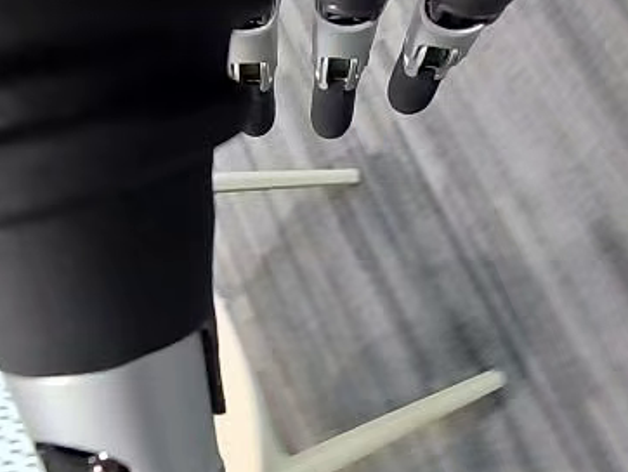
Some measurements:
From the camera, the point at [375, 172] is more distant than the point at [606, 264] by 19.1 cm.
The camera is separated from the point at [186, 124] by 5.7 cm.
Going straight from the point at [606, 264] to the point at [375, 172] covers 32.5 cm.
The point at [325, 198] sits 87.2 cm from the camera.
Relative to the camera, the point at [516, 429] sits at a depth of 70.0 cm.
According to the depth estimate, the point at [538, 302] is 67.1 cm from the camera.
